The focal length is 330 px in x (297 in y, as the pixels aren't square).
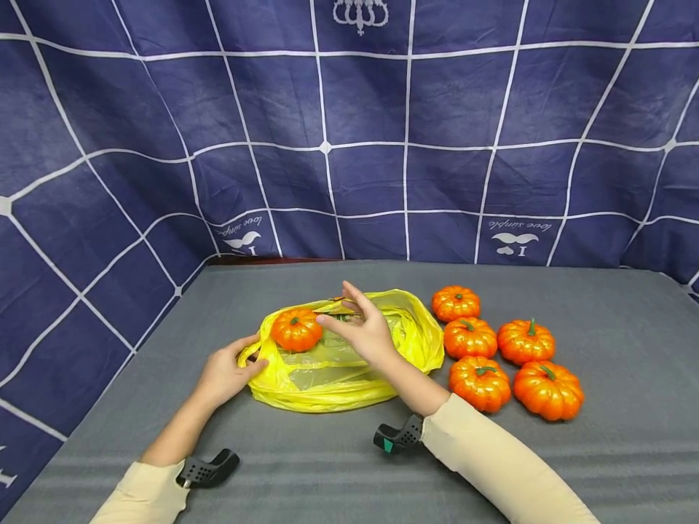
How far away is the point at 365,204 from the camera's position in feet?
2.238

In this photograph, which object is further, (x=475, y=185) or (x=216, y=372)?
(x=475, y=185)

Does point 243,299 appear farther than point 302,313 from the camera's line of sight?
Yes

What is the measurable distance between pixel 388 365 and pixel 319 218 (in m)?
0.401

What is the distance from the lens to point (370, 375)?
49.9 centimetres

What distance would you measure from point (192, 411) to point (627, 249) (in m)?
0.840

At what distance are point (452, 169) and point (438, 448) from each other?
49.2 centimetres

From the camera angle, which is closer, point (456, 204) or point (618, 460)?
point (618, 460)

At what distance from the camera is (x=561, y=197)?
2.048 ft

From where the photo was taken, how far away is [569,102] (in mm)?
530

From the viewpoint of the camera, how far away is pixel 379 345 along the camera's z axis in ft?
1.378

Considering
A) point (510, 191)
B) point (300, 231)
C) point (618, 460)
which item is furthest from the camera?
point (300, 231)

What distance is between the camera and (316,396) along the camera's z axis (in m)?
0.467

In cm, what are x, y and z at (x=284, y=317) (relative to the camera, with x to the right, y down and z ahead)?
(-10.8, 10.2, 55.9)

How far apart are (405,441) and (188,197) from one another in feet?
1.787

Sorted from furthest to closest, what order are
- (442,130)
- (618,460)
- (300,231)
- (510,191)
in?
1. (300,231)
2. (510,191)
3. (442,130)
4. (618,460)

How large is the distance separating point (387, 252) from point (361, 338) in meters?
0.365

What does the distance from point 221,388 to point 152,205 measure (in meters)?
0.379

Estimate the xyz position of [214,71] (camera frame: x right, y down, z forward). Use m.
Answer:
(-0.220, -0.345, 0.551)

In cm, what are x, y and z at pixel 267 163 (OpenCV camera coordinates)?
(-16.0, -21.4, 65.4)

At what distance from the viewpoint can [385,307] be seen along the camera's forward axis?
2.037 feet

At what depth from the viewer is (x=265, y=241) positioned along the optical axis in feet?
2.506

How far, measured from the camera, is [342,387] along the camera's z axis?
466mm
